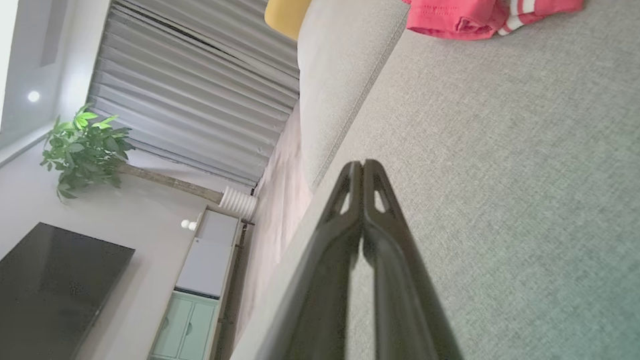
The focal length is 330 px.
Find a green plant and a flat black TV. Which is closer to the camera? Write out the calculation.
Green plant: at (85, 151), depth ≈ 284.5 cm
Flat black TV: at (31, 285), depth ≈ 201.4 cm
Comparison: 201.4 < 284.5
Answer: flat black TV
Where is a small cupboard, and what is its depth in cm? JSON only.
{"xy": [202, 262], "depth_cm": 251.1}
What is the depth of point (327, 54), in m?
0.833
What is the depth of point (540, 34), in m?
0.188
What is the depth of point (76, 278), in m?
2.196
